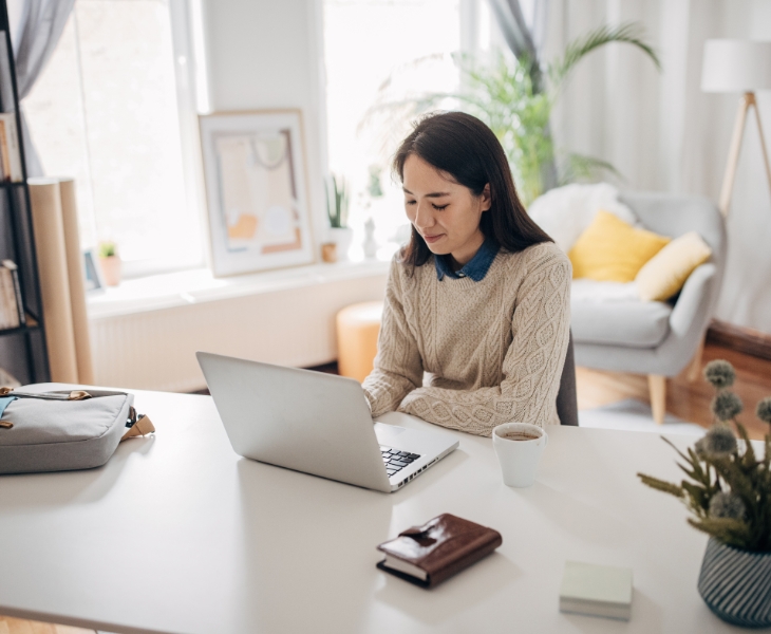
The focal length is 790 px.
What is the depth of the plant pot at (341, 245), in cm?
396.7
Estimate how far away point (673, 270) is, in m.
3.246
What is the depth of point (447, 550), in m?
1.002
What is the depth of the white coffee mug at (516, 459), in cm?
120.5
